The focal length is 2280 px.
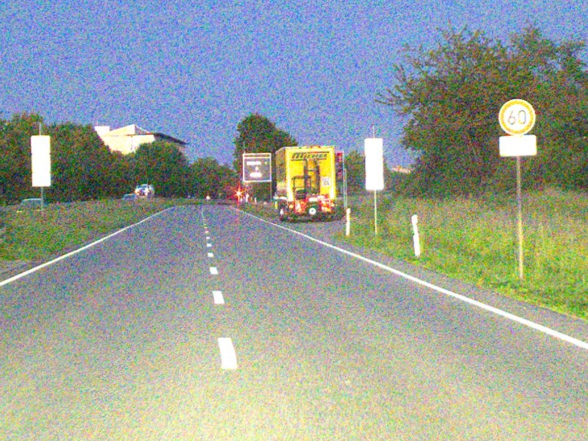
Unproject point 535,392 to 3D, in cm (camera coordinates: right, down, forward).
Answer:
(184, 130, 1738)

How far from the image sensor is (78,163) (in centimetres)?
7695

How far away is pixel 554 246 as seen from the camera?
155 ft

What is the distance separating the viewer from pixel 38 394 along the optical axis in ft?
55.9

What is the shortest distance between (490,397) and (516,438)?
278 centimetres

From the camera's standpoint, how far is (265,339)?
23.3 meters

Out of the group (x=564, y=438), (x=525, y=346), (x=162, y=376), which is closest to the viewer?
(x=564, y=438)

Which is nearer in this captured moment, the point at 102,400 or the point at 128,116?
the point at 102,400

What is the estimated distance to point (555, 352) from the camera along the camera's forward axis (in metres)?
21.3

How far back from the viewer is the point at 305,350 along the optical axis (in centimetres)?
2195

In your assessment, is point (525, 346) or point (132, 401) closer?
point (132, 401)

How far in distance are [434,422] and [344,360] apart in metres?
5.44

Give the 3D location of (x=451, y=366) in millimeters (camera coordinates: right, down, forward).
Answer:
(1373, 1264, 19856)

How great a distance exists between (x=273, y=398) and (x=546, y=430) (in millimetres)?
2756

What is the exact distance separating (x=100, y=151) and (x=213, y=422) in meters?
62.4

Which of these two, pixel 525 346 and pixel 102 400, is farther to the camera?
pixel 525 346

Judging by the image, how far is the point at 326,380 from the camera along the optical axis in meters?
18.4

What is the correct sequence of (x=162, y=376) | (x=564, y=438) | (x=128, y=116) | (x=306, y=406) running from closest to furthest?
1. (x=564, y=438)
2. (x=306, y=406)
3. (x=162, y=376)
4. (x=128, y=116)

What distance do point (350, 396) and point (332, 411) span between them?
1.21 m

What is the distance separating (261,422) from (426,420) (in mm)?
1144

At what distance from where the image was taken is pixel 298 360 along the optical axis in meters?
20.5

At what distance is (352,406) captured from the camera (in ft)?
53.3

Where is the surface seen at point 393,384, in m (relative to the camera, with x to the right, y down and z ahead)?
(0.79, 1.29, 18.13)
